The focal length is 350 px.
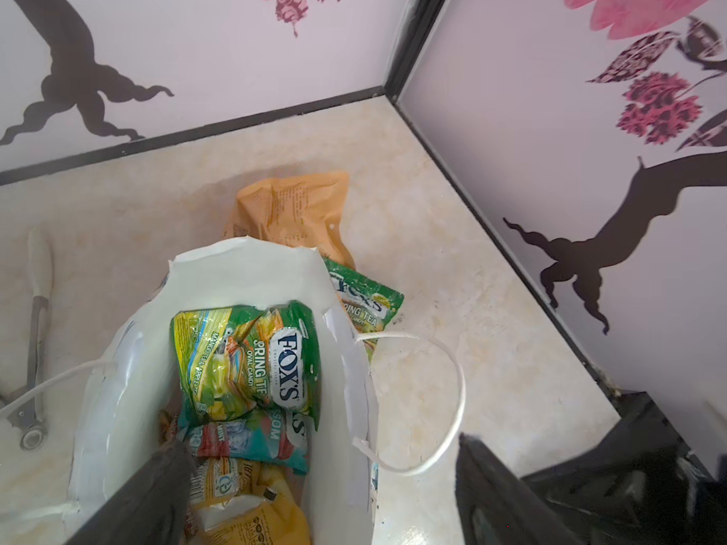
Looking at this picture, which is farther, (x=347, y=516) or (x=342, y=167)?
(x=342, y=167)

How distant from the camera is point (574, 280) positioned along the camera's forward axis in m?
0.684

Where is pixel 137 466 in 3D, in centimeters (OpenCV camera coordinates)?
(-18.1, 14.5, 26.5)

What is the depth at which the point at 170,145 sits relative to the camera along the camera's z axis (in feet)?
1.840

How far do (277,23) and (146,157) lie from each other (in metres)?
0.296

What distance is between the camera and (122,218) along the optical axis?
466mm

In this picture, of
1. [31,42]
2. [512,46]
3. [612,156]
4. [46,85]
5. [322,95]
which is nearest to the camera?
[31,42]

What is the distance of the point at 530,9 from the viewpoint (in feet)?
1.888

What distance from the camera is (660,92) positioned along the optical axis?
501mm

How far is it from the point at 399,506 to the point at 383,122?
2.059 ft

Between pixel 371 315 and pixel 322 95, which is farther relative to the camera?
pixel 322 95

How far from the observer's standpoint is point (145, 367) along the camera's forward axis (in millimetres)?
262

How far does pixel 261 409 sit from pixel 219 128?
474 mm

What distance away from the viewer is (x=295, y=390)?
0.367 meters

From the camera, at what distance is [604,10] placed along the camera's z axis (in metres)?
0.510

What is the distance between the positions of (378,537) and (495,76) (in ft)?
2.278

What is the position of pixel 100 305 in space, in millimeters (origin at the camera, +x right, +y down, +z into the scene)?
(-339, 40, 414)

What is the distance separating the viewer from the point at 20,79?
1.276 ft

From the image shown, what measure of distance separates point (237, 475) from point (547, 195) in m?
0.632

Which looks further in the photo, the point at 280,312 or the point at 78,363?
the point at 78,363

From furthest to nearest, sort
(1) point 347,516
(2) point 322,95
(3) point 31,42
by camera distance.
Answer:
(2) point 322,95 → (3) point 31,42 → (1) point 347,516

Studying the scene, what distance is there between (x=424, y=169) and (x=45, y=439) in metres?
0.690

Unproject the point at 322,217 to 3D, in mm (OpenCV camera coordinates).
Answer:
(-63, -77, 511)
